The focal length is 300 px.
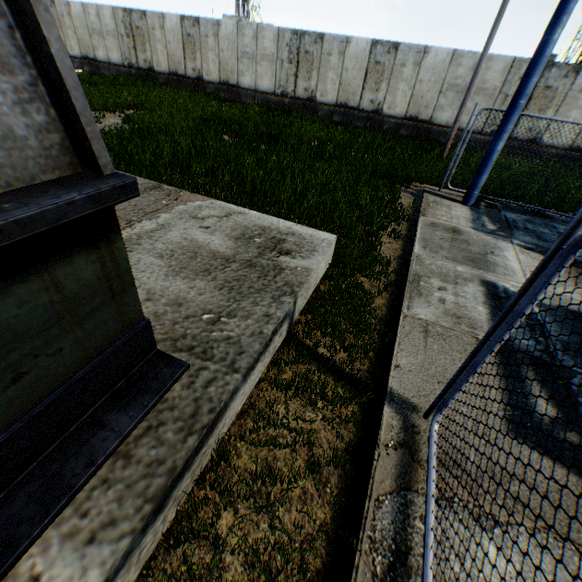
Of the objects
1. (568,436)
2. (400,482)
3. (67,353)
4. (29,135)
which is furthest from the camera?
(568,436)

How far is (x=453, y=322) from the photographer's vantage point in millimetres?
4112

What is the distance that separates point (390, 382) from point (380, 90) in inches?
646

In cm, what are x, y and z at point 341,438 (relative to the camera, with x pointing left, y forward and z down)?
(-48, 281, 141)

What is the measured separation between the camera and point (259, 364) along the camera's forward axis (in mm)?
2897

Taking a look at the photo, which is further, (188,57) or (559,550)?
(188,57)

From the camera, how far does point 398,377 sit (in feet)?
10.7

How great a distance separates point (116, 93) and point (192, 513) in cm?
1805

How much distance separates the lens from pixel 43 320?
1.59 metres

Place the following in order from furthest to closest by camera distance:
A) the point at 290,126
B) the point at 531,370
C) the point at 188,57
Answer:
the point at 188,57
the point at 290,126
the point at 531,370

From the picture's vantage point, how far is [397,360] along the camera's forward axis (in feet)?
11.3

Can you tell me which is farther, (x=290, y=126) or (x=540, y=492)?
(x=290, y=126)

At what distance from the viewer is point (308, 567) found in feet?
6.89

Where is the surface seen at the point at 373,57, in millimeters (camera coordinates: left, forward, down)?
(-3964, 14260, -11252)

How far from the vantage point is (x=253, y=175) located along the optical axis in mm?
7621

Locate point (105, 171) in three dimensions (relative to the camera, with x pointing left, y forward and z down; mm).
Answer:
(970, 1547, -626)

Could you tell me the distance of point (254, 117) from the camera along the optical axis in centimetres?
1375

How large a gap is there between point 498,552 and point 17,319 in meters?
3.44

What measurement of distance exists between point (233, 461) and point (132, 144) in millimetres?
8733

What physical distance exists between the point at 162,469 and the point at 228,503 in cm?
79

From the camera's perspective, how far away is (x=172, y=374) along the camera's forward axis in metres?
2.37

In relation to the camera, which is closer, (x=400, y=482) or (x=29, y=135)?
(x=29, y=135)

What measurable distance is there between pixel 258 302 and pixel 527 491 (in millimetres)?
2925
